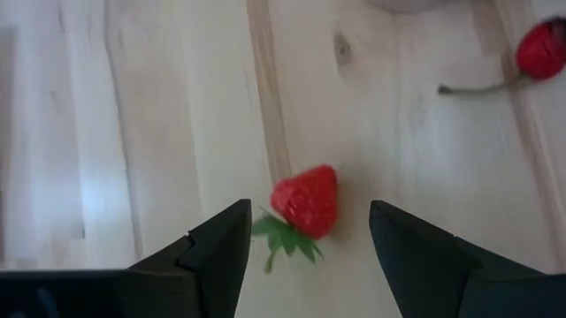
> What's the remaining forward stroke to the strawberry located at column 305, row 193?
13 mm
